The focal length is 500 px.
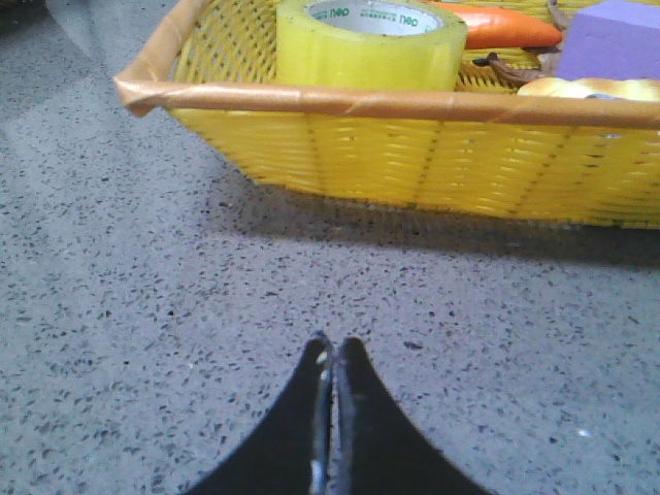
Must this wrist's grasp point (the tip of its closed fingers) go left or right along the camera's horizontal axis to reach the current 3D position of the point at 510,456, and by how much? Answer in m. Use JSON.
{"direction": "right", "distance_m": 0.050}

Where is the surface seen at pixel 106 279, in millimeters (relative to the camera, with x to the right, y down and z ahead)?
(-86, 16, 191)

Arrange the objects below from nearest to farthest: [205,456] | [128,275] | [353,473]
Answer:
[353,473] < [205,456] < [128,275]

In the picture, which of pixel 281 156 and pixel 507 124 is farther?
pixel 281 156

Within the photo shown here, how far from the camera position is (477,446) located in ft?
0.489

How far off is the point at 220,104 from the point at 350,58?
0.366 ft

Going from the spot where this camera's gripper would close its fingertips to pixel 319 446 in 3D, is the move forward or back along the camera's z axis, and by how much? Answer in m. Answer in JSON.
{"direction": "back", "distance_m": 0.044}

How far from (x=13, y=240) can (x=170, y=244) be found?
0.200 feet

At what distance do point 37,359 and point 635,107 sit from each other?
20.7 cm

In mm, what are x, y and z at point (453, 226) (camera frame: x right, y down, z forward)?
(55, -5, 233)

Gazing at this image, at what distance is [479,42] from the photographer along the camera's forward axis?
0.341 metres

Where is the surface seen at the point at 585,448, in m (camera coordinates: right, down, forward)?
(0.074, 0.063, 0.151)

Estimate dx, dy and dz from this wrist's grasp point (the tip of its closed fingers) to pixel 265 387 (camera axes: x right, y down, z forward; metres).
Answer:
(-0.022, 0.016, 0.042)

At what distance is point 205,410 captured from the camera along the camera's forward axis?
15.2 cm

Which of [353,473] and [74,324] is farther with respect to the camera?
[74,324]

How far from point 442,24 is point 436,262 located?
0.160 m

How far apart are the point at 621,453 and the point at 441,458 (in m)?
0.111

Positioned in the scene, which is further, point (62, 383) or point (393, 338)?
point (393, 338)

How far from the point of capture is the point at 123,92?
170 millimetres

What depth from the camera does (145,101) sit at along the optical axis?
17.0 centimetres

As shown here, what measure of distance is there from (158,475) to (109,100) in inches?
9.80

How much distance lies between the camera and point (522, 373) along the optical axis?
17.0cm

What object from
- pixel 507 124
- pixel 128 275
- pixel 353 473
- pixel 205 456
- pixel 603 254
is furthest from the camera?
pixel 603 254

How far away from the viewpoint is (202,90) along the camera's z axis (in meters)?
0.169

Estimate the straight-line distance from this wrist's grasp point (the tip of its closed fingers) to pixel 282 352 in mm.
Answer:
57

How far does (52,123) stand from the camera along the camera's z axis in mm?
285

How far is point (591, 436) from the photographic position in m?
0.154
